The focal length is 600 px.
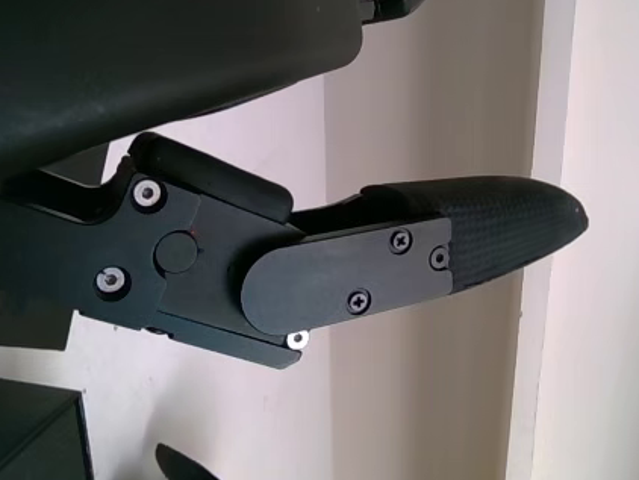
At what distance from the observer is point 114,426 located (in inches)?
10.85

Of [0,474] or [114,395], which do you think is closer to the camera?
[0,474]

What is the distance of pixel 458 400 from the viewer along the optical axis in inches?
25.68

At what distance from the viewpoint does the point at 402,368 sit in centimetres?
64.1

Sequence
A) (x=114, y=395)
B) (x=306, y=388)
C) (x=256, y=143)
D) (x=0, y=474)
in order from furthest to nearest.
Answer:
1. (x=306, y=388)
2. (x=256, y=143)
3. (x=114, y=395)
4. (x=0, y=474)

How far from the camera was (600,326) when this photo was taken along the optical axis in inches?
24.62

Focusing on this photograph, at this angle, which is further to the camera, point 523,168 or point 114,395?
point 523,168

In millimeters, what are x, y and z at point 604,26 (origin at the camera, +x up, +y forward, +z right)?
(184, 500, 246)

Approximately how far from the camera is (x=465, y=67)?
0.520 metres

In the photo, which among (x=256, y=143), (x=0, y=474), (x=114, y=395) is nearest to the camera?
(x=0, y=474)

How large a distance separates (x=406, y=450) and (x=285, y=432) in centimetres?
22.9

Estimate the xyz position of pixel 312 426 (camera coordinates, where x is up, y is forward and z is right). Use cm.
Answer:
(-17.8, 58.8, -0.7)

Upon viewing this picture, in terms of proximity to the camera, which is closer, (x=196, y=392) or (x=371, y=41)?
(x=196, y=392)

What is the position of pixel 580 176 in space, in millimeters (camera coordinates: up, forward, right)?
(60, 558, 245)

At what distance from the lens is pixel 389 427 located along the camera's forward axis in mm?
675

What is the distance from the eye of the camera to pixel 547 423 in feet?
2.237

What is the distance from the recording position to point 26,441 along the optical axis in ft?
0.570

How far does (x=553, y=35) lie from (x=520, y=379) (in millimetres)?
328

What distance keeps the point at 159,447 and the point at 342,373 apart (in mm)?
359

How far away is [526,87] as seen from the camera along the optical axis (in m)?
0.519

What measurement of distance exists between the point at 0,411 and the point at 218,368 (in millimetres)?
192

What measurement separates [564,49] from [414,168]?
6.62 inches

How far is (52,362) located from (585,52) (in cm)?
48.5
